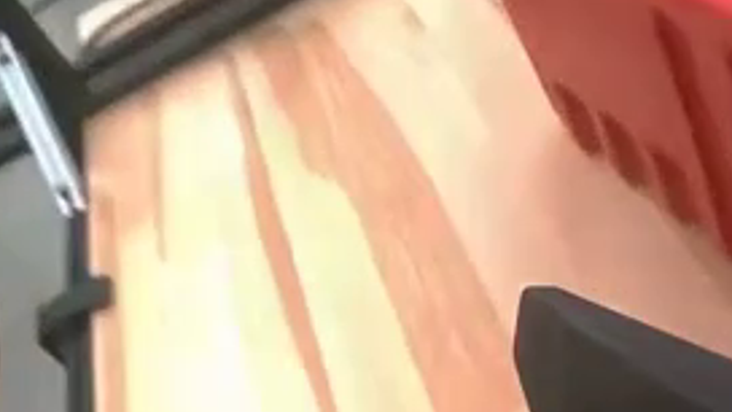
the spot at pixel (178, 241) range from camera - 58.1 centimeters
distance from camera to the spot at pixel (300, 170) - 57.7 centimeters
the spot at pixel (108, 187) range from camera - 65.3 centimeters
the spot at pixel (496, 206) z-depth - 49.3 centimeters
